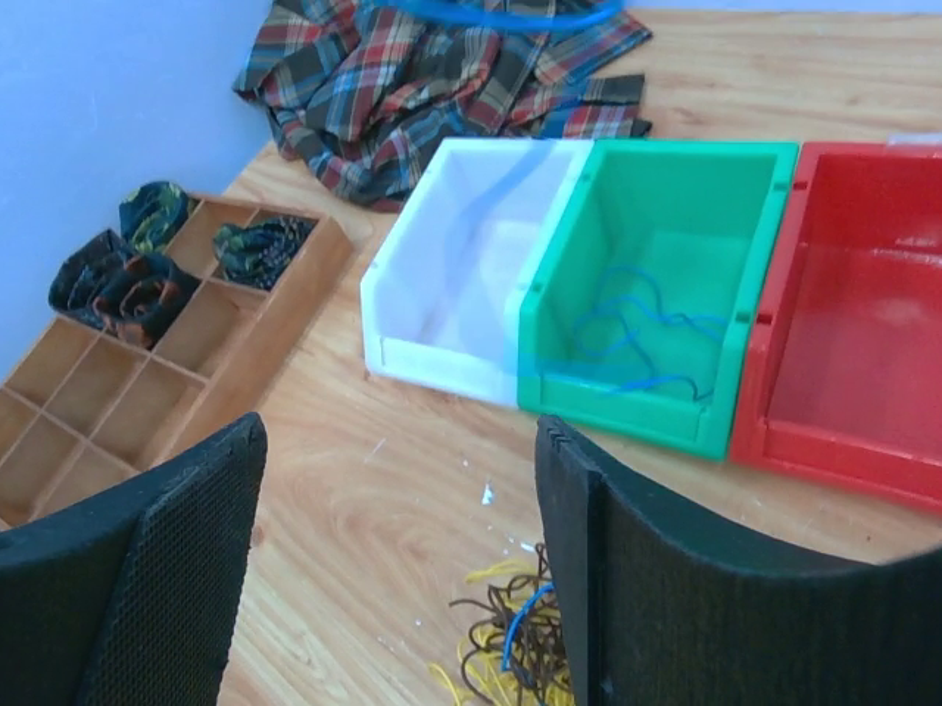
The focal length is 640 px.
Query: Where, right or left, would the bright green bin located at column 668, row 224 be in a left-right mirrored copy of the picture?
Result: left
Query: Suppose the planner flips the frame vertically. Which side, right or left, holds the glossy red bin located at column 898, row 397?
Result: right
